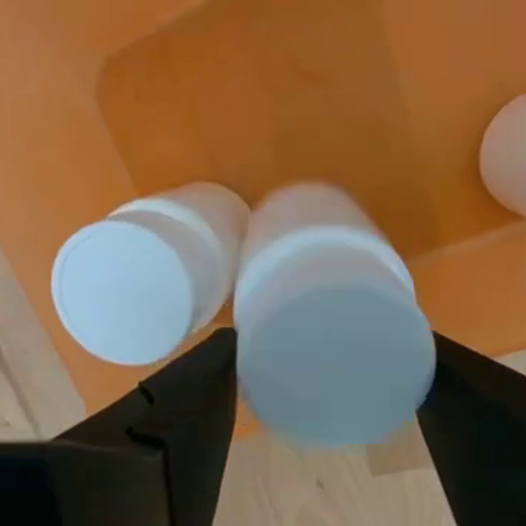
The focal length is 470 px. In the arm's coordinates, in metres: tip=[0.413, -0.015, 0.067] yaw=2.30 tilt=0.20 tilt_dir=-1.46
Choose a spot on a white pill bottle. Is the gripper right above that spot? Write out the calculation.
White pill bottle: pixel (325, 329)
Spot straight below the gripper: (320, 345)
Error right in the image: about 0.002 m
Error up in the image: about 0.014 m
Image right, in the arm's axes = (cos(yaw), sin(yaw)) = (cos(2.30), sin(2.30)) = (-0.666, 0.746)
Image up, in the arm's axes = (-sin(yaw), cos(yaw)) = (-0.746, -0.666)
Move = error right * image right + error up * image up = 0.002 * (-0.666, 0.746) + 0.014 * (-0.746, -0.666) = (-0.012, -0.008) m
New position = tip + move = (0.413, -0.015) + (-0.012, -0.008) = (0.401, -0.023) m
Distance to move = sqrt((-0.012)^2 + (-0.008)^2) = 0.014 m
Lined up (within 0.02 m)? 0.014 < 0.02, so yes
